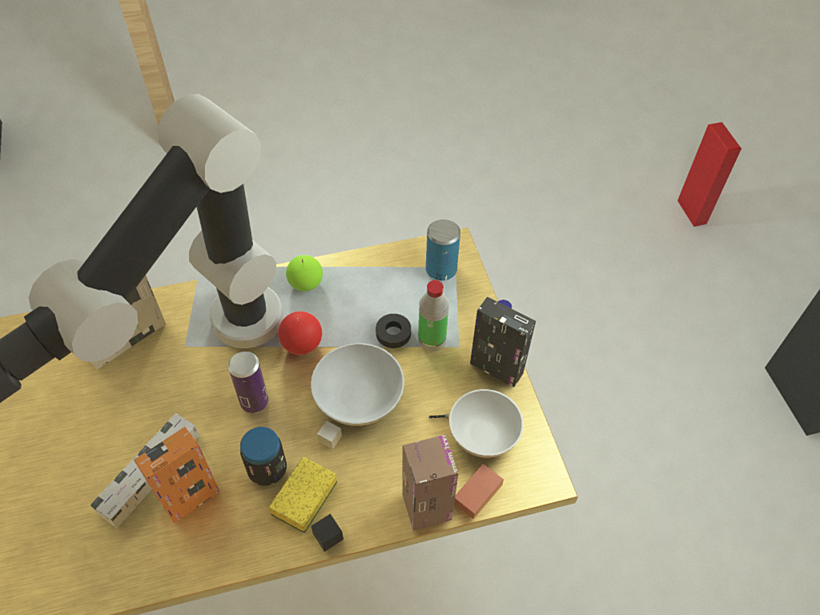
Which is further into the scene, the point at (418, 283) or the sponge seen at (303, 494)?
the point at (418, 283)
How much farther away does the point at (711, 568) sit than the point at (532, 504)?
55 centimetres
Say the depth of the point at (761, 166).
273 centimetres
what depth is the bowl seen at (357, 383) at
149 centimetres
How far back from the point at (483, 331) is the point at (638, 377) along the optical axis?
80 centimetres
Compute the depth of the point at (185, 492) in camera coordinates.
129 centimetres
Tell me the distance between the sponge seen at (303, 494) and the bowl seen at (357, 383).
25 centimetres
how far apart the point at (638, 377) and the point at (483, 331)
96 centimetres
